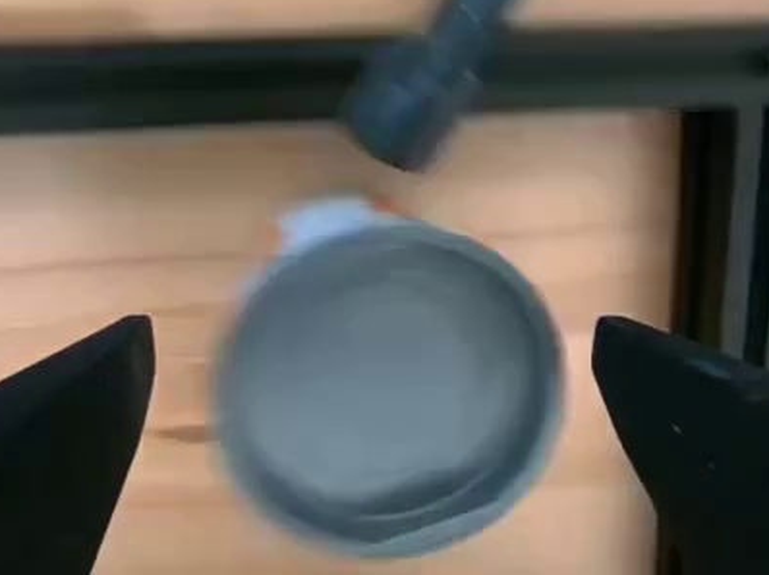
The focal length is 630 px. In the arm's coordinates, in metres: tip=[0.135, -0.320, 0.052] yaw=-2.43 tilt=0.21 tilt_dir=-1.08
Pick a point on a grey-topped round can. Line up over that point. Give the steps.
Grey-topped round can: pixel (385, 386)
Where the gripper would land: (371, 310)
Offset right in the picture ≈ 0.003 m
Offset up in the picture ≈ -0.016 m
Picture right, in the arm's axes = (cos(yaw), sin(yaw)) = (cos(-2.43), sin(-2.43)) = (-0.757, -0.653)
Picture up, in the arm's axes = (-sin(yaw), cos(yaw)) = (0.653, -0.757)
Move = offset right * picture right + offset up * picture up = 0.003 * (-0.757, -0.653) + (-0.016) * (0.653, -0.757) = (-0.013, 0.010) m
Goal = tip + move = (0.135, -0.320) + (-0.013, 0.010) = (0.122, -0.310) m
Length of the move = sqrt((-0.013)^2 + 0.010^2) = 0.016 m
Lined up before moving (within 0.02 m)? 0.016 < 0.02, so yes
